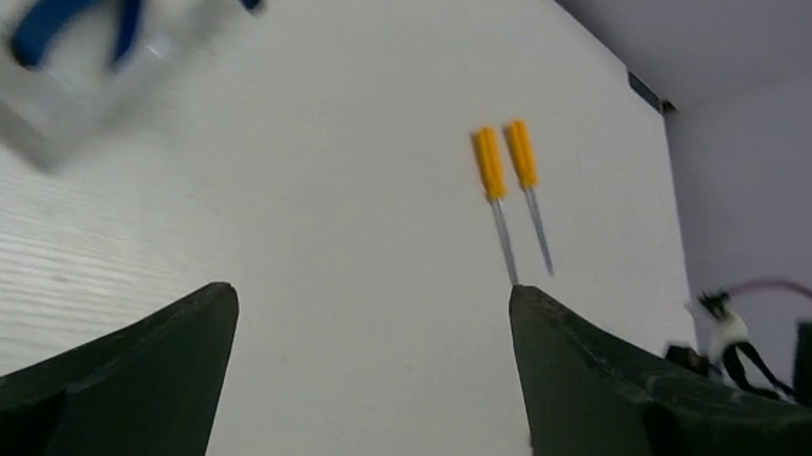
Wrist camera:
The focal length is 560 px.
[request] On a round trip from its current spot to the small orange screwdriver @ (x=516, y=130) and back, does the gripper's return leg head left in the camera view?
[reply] Yes.
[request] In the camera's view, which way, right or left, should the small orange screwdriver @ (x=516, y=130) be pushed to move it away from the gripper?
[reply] Right.
